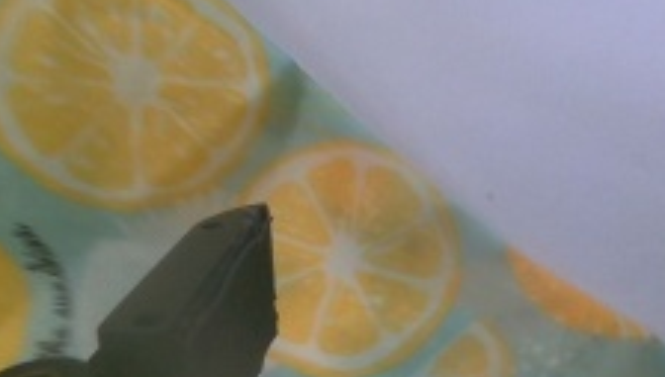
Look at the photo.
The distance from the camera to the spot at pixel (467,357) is 121mm.
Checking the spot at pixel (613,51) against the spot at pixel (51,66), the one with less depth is the spot at pixel (51,66).
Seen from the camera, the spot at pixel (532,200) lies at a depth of 139mm.
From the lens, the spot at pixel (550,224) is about 135mm away.
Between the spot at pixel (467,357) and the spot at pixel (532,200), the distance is 40mm.
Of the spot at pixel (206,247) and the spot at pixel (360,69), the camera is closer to the spot at pixel (206,247).
